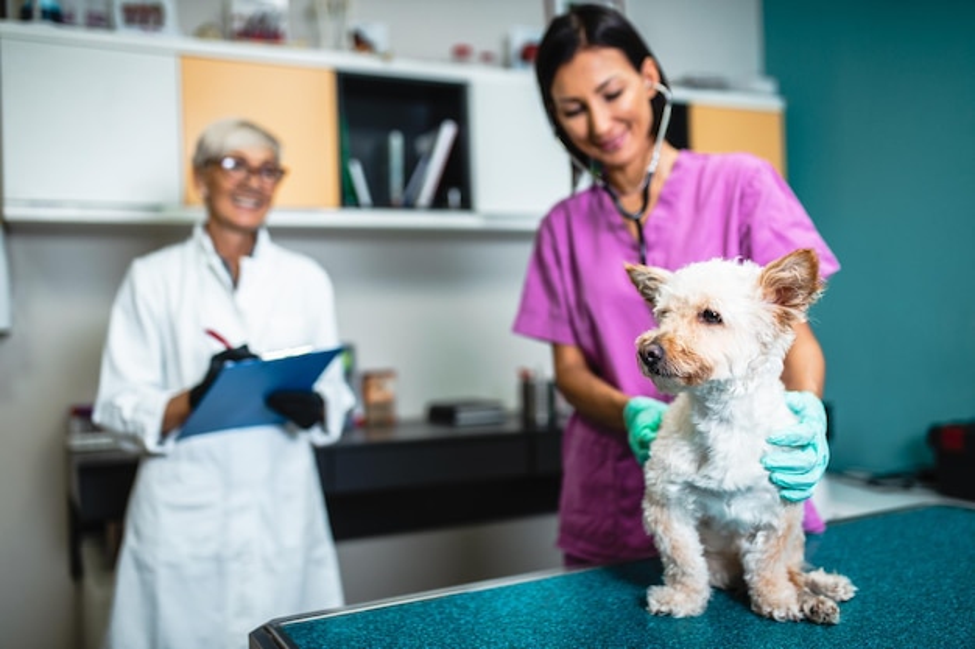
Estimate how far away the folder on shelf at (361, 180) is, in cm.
281.2
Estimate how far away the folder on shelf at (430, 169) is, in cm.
291.8
